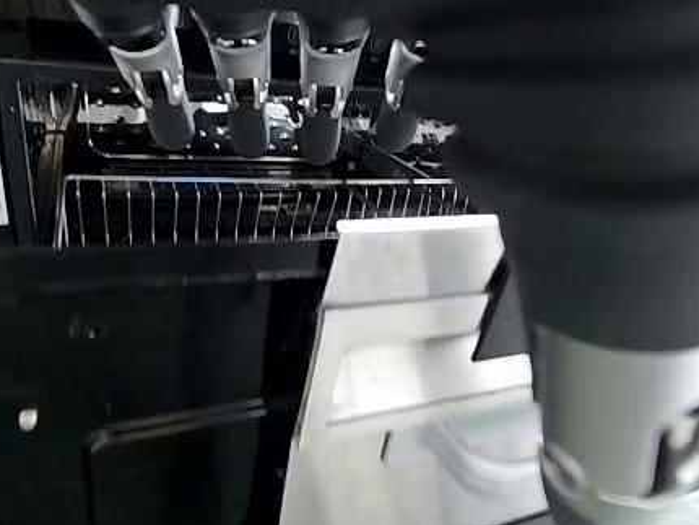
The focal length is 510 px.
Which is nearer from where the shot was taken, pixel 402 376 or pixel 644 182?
pixel 644 182

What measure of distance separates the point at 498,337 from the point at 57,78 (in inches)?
12.34

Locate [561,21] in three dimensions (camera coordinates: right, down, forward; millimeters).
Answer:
(19, -22, 47)

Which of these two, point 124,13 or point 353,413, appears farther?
point 353,413

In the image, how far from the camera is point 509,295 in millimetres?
197

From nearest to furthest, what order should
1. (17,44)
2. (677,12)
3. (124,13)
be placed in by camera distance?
(677,12) → (124,13) → (17,44)

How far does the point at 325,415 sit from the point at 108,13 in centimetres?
16.1

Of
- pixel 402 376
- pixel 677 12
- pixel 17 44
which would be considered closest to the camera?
pixel 677 12

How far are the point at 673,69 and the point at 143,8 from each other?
81 mm

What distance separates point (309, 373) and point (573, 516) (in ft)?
0.393

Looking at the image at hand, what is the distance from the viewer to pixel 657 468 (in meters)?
0.065

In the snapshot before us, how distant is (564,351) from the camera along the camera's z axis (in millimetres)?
64

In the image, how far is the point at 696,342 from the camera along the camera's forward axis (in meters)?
0.056

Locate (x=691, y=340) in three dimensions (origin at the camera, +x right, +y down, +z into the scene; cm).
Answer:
(3.6, 0.8, 5.6)

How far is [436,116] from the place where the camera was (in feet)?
0.211

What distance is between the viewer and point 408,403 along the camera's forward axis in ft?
0.718

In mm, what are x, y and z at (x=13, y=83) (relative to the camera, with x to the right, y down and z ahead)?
(-214, -114, 312)

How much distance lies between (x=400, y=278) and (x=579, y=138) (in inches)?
4.99

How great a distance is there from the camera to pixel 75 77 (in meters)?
0.326

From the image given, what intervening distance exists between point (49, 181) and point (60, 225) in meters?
0.033

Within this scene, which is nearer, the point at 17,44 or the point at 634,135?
the point at 634,135

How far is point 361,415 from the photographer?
0.695 ft

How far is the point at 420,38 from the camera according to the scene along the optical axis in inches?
2.37
